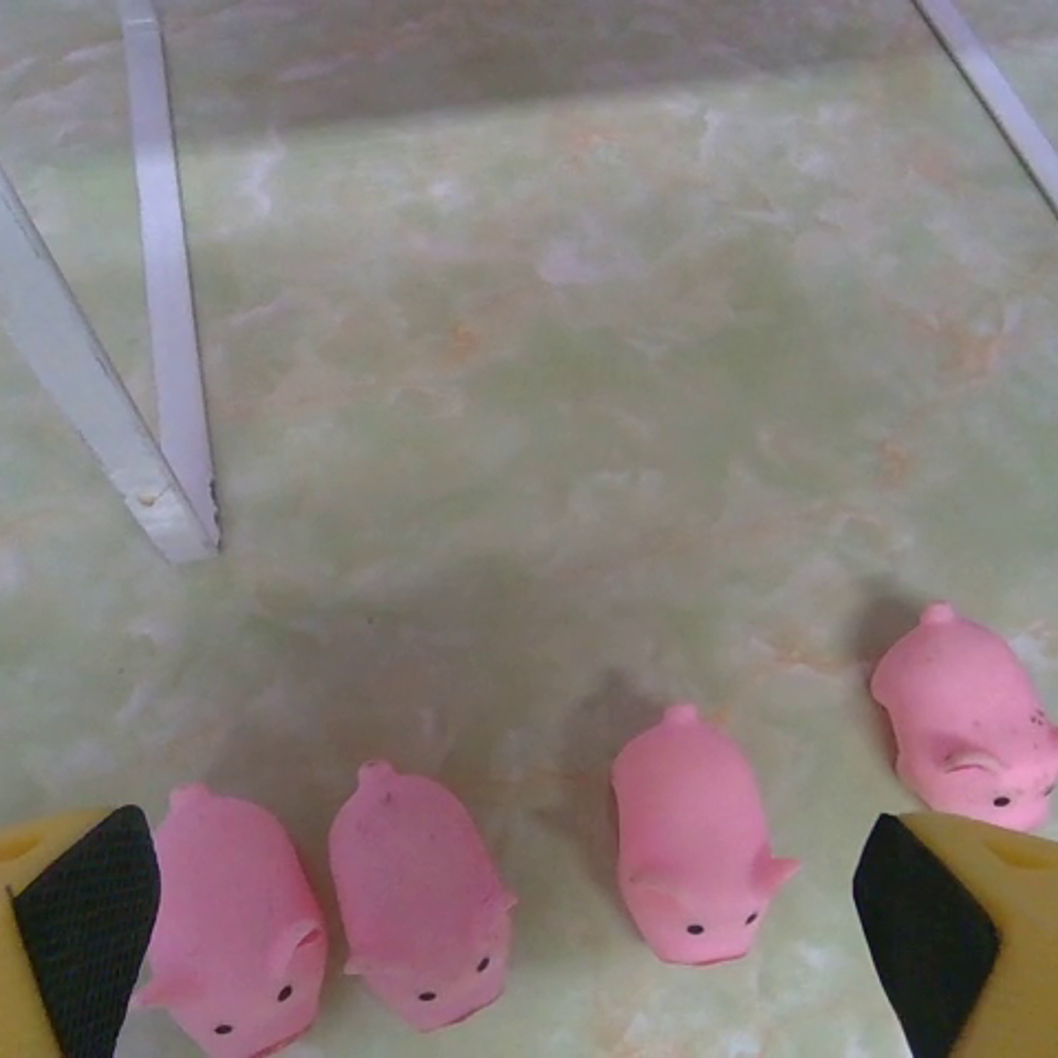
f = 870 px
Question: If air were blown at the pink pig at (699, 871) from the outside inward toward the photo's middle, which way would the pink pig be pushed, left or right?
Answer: Left

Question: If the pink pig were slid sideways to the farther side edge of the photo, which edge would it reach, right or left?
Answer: Left

